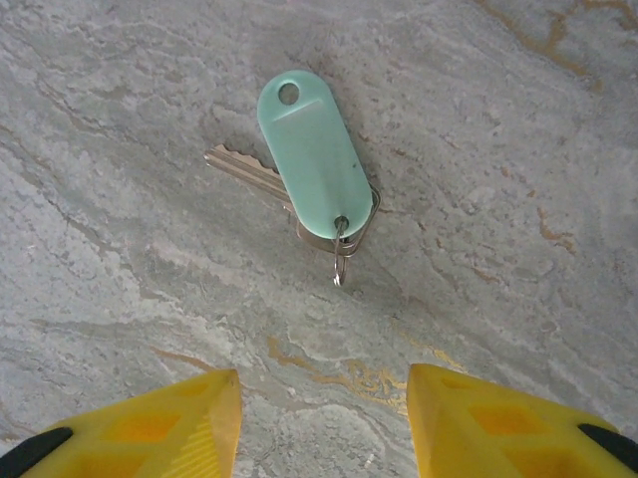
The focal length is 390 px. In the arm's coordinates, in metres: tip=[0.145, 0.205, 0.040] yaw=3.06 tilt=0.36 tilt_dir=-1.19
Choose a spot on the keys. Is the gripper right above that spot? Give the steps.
Keys: pixel (318, 184)
Going straight down, the gripper lands at: (338, 342)
Offset right in the picture ~ -0.004 m
Offset up in the picture ~ 0.049 m
Picture right, in the arm's axes = (cos(yaw), sin(yaw)) = (cos(3.06), sin(3.06)) = (-0.997, 0.082)
Picture up, in the arm's axes = (-sin(yaw), cos(yaw)) = (-0.082, -0.997)
Move = offset right * picture right + offset up * picture up = -0.004 * (-0.997, 0.082) + 0.049 * (-0.082, -0.997) = (0.000, -0.049) m
New position = tip + move = (0.145, 0.205) + (0.000, -0.049) = (0.145, 0.156) m
Distance to move = sqrt(0.000**2 + (-0.049)**2) = 0.049 m
Lined up (within 0.02 m)? 0.049 >= 0.02, so no
